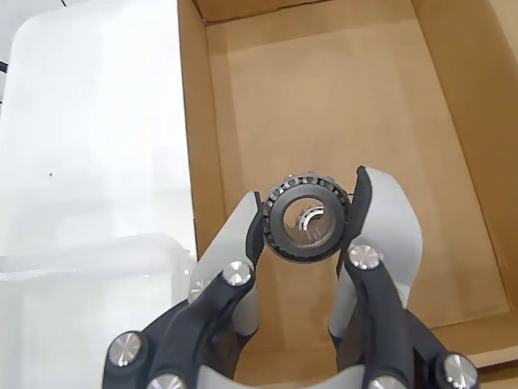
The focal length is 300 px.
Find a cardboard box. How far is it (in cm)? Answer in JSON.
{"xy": [326, 81], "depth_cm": 25.6}
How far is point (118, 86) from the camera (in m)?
0.279
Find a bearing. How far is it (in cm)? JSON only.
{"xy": [305, 190], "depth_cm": 11.9}
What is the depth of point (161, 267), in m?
0.236
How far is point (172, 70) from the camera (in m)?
0.277
